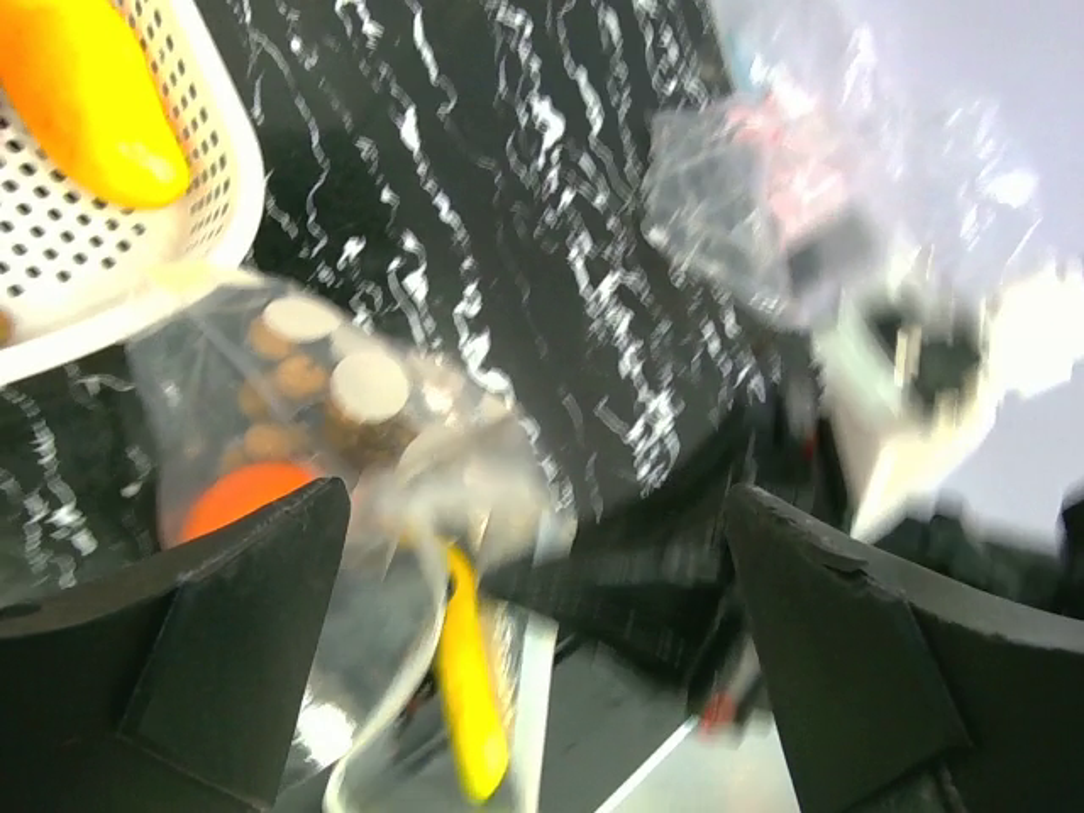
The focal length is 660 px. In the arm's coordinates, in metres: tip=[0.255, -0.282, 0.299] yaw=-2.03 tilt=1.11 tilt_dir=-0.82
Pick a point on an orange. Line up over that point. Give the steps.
Orange: at (224, 507)
Spot straight below the gripper: (246, 494)
Offset right in the picture ≈ -0.026 m
Offset up in the picture ≈ -0.005 m
Picture right, in the arm's axes = (cos(yaw), sin(yaw)) = (cos(-2.03), sin(-2.03)) = (-0.443, -0.896)
Picture up, in the arm's axes = (-sin(yaw), cos(yaw)) = (0.896, -0.443)
Move = offset right × picture right + offset up × picture up = -0.026 × (-0.443, -0.896) + (-0.005) × (0.896, -0.443) = (0.007, 0.026) m
Target = tip + move = (0.255, -0.282) + (0.007, 0.026) = (0.262, -0.256) m
Distance to move = √(0.007² + 0.026²) = 0.027 m
Lined up to begin with (within 0.02 m)? 0.027 ≥ 0.02, so no
